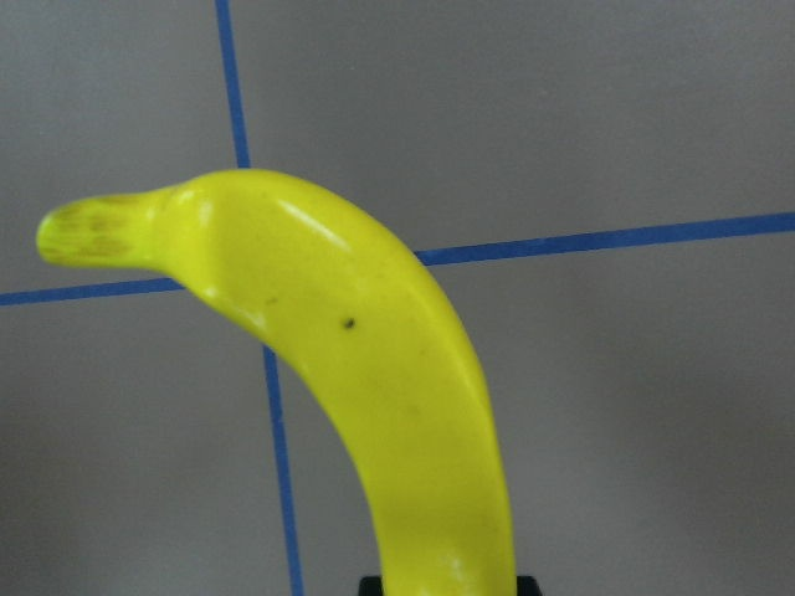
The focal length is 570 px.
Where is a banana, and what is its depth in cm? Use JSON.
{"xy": [288, 260], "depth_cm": 12.2}
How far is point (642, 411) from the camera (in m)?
0.33
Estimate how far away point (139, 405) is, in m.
0.45
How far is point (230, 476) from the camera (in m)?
0.42
